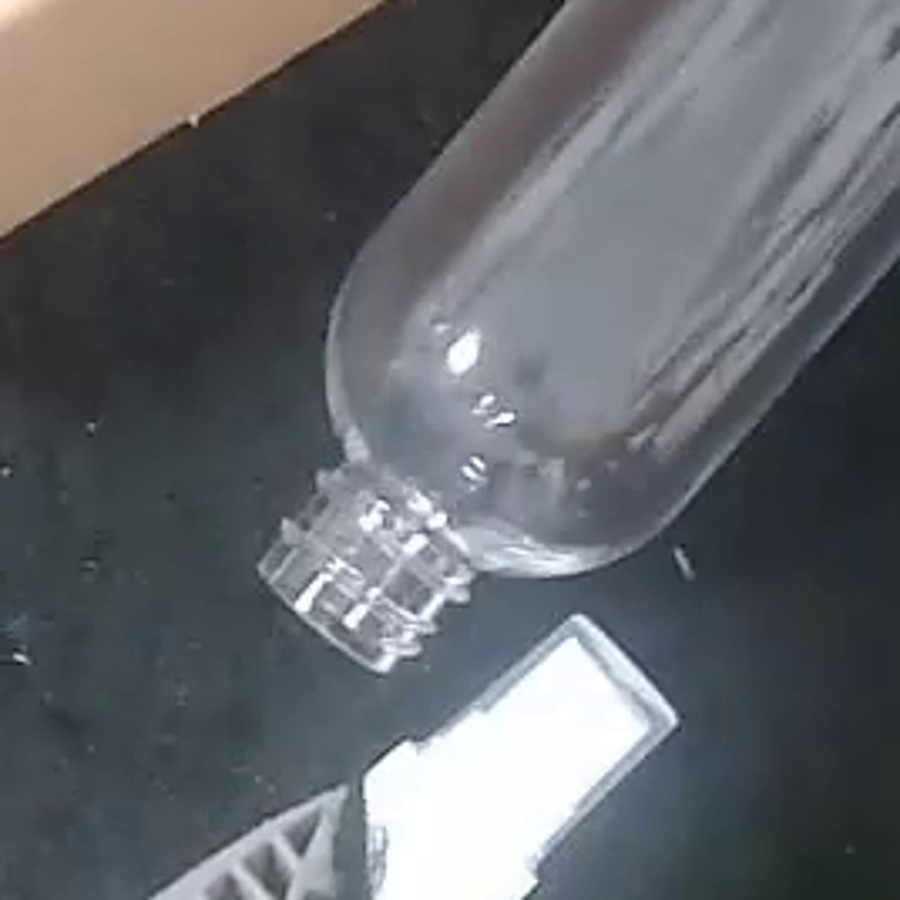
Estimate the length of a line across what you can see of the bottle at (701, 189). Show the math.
Physical size ≈ 4.4 cm
Edge pixels: (535, 47), (847, 313)
Apparent size = √((847 - 535)² + (313 - 47)²) = 410 px
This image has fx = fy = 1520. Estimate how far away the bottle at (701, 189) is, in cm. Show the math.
Depth = focal length × physical size / apparent size = 1520 × 4.4 / 410 = 16.3 cm
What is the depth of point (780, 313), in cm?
15.9
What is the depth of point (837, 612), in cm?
18.3
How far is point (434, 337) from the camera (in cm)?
15.2
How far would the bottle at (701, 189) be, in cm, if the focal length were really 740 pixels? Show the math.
Depth = focal length × physical size / apparent size = 740 × 4.4 / 410 = 7.9 cm
